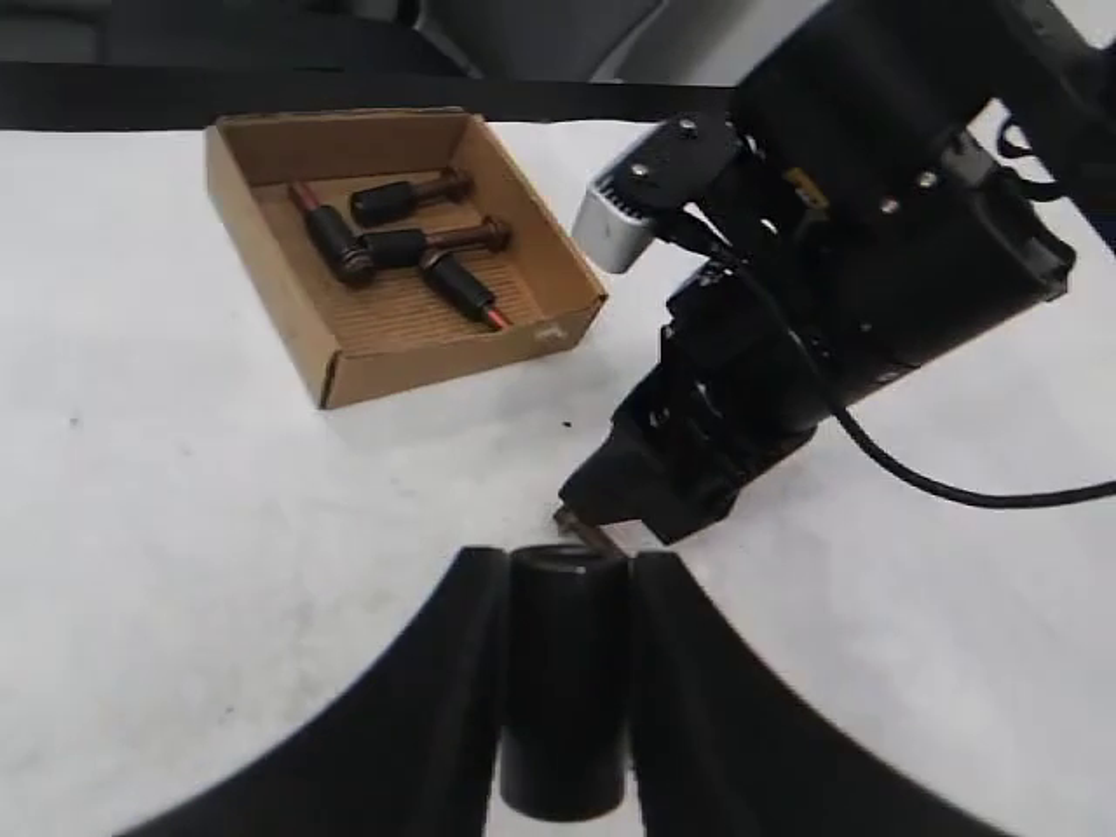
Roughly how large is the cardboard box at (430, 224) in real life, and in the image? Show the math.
Actual size ≈ 15.7 cm
Edges: (247, 271), (540, 197)
Apparent size = √((540 − 247)² + (271 − 197)²) = 302 px
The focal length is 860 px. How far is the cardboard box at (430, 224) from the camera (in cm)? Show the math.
Depth = focal length × actual size ÷ apparent size = 860 × 15.7 ÷ 302 = 44.7 cm
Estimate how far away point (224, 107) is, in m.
0.49
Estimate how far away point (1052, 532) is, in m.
0.51
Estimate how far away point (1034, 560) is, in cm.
48.7
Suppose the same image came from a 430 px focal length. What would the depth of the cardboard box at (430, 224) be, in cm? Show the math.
Depth = focal length × actual size ÷ apparent size = 430 × 15.7 ÷ 302 = 22.4 cm
